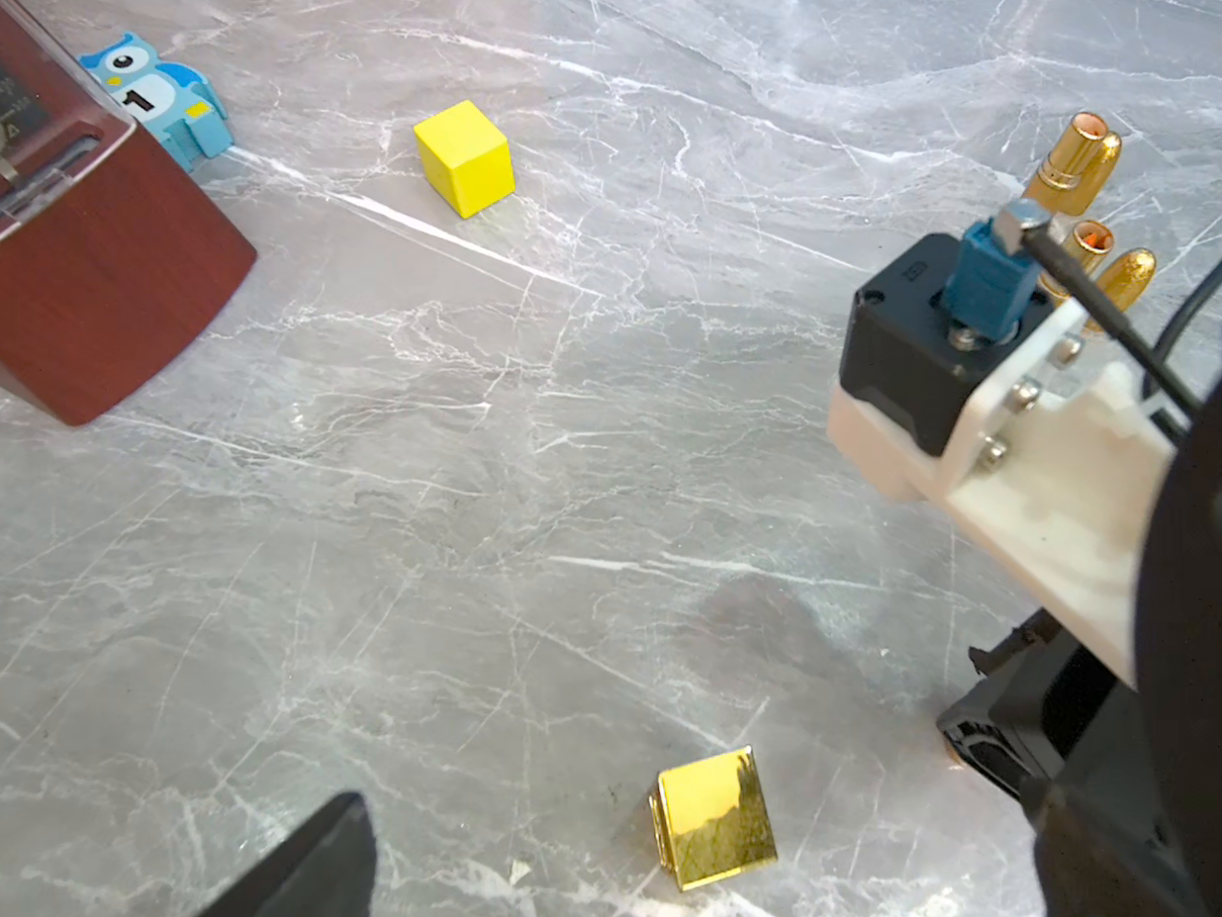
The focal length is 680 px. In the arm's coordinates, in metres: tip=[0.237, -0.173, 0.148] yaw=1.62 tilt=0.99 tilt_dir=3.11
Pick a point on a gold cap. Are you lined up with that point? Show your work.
Gold cap: pixel (1086, 155)
Where the gripper would land, going straight down: (674, 834)
Offset right in the picture ≈ 0.181 m
Offset up in the picture ≈ 0.251 m
Picture right, in the arm's axes = (cos(yaw), sin(yaw)) = (cos(1.62), sin(1.62)) = (-0.049, 0.999)
Picture up, in the arm's axes = (-sin(yaw), cos(yaw)) = (-0.999, -0.049)
Move = offset right × picture right + offset up × picture up = 0.181 × (-0.049, 0.999) + 0.251 × (-0.999, -0.049) = (-0.260, 0.169) m
New position = tip + move = (0.237, -0.173) + (-0.260, 0.169) = (-0.023, -0.004) m
Length of the move = √((-0.260)² + 0.169²) = 0.310 m
Lined up (within 0.02 m)? 0.310 ≥ 0.02, so no
